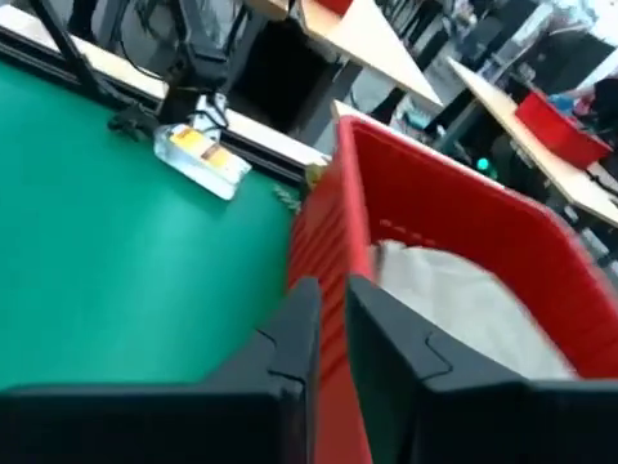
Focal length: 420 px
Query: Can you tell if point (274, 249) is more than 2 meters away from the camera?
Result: no
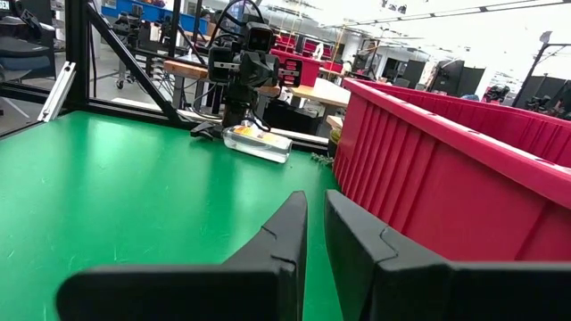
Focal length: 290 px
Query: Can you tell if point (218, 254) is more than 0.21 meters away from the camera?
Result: yes
